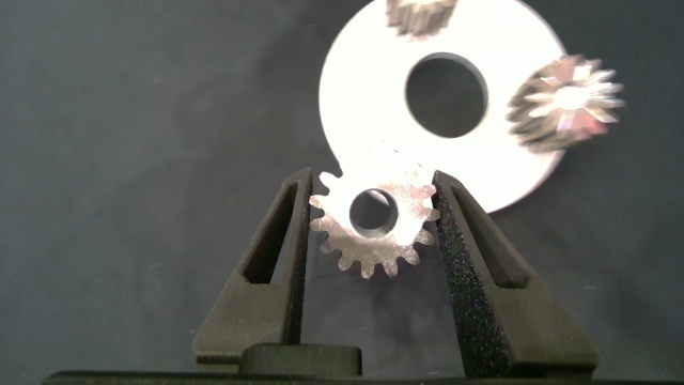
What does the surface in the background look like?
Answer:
It is a plain, dark grey surface.
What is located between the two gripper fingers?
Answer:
A metal gear with a round hole
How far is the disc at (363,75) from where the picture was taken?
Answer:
About 20 cm.
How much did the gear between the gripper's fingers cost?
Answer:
The photo can't show what the gear cost, so I can't tell.
